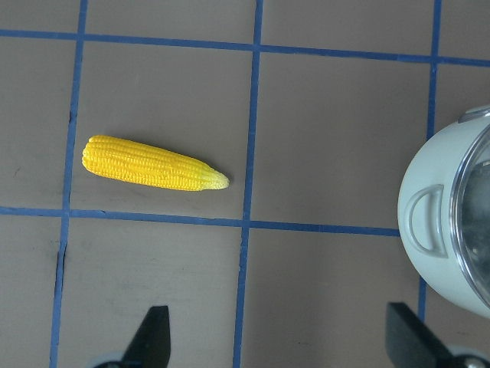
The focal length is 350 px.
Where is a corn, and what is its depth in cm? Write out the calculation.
Pixel: (149, 162)
Opposite edges: (83, 151), (229, 183)
Span in pixels = sqrt((229 - 83)**2 + (183 - 151)**2) = 149 px
Real span ~ 18.3 cm
Depth = focal length * real span / span in pixels = 350 * 18.3 / 149 = 43.0 cm
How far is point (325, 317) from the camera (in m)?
0.468
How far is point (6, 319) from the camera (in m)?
0.467
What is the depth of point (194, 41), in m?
0.484
